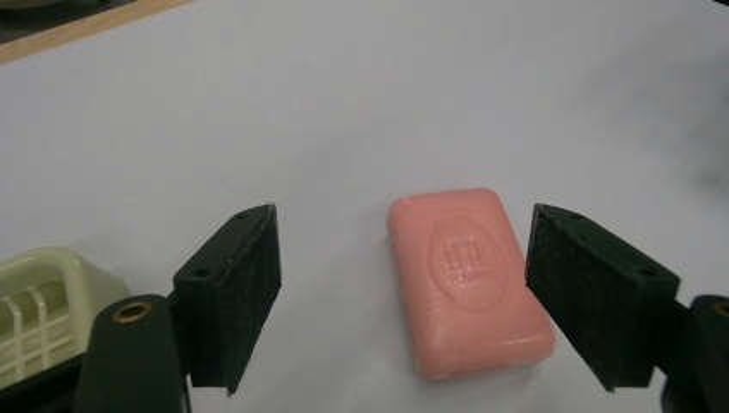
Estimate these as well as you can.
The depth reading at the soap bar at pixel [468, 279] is 14.7 cm.
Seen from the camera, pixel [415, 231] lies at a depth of 16.0 cm.
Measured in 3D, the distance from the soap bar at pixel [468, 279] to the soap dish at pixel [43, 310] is 17.4 cm.
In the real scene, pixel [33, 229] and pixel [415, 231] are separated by 19.7 cm, point to point.
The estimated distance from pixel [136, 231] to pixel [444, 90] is 20.4 cm.
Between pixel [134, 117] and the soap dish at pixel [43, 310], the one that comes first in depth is the soap dish at pixel [43, 310].
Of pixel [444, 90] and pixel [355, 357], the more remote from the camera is pixel [444, 90].
